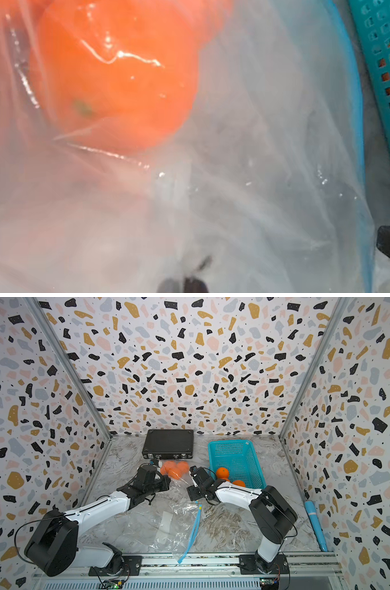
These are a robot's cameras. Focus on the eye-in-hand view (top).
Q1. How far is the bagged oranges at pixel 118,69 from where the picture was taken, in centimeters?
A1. Approximately 16.0 cm.

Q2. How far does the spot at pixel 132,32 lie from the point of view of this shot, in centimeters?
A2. Approximately 16.1 cm.

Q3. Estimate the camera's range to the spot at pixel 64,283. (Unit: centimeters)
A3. Approximately 18.6 cm.

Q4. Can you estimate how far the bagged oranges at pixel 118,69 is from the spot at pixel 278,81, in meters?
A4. Approximately 0.138 m.

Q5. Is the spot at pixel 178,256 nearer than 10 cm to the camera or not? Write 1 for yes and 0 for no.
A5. 0

